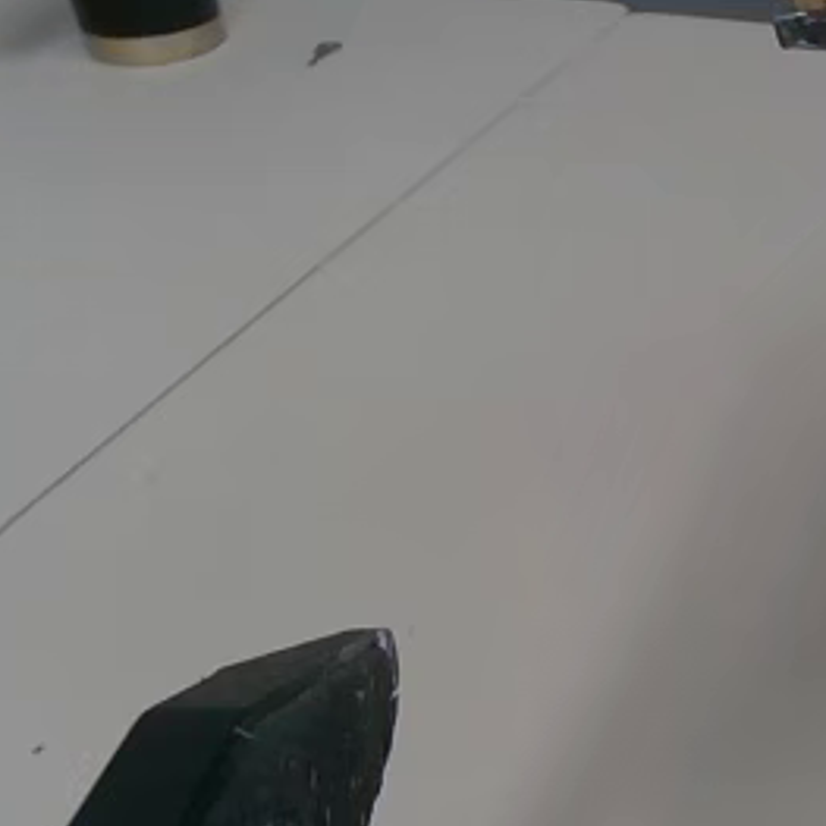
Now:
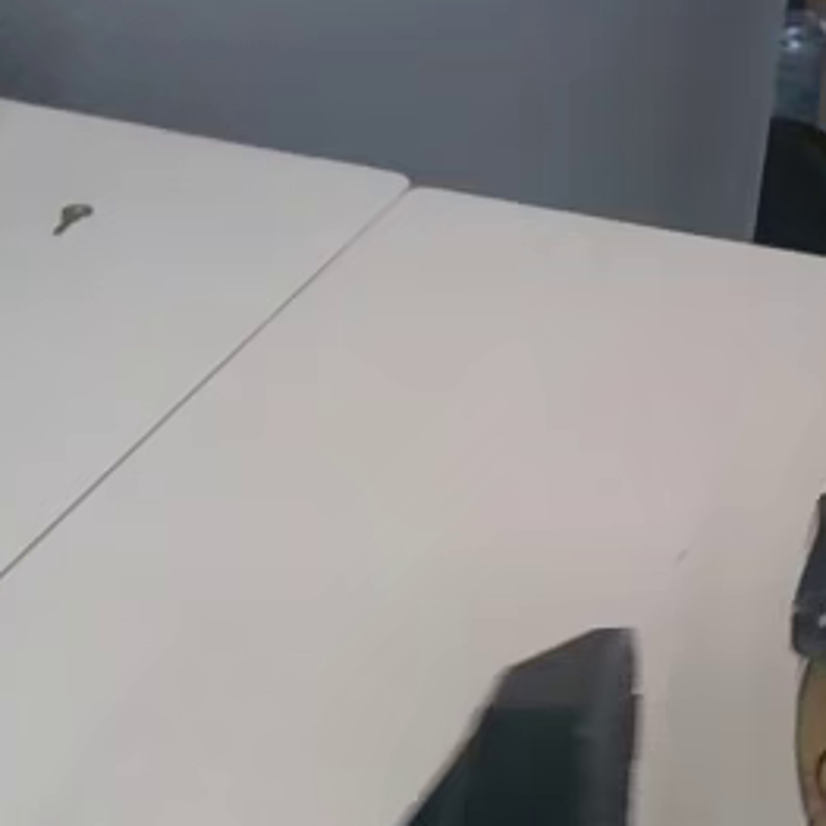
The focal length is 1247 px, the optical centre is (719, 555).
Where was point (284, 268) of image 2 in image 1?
[507, 83]
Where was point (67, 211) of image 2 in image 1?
[319, 47]
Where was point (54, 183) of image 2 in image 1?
[306, 29]
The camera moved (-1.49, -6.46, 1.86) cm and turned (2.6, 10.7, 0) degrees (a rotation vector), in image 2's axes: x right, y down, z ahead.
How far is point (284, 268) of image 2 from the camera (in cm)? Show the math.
In image 1: (507, 83)
Lens distortion: small
Without the rotation = (507, 83) rotated by (-2.6, -10.7, 0) degrees = (262, 125)
Disparity in y = 125 - 268 = -143 px
Pixels from centre = 125 - 555 = -430 px
Depth = (focal length × move down - pixels from centre × move ahead) / disparity = (1247 × (-6.46) - (-430) × 1.86) / (-143) = (-8055.62 - (-799.8)) / (-143) = -7255.82 / (-143) = 50.7 cm
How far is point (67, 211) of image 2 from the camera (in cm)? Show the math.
In image 1: (319, 47)
Lens distortion: too large to triangulate
Depth ≈ 51.9 cm
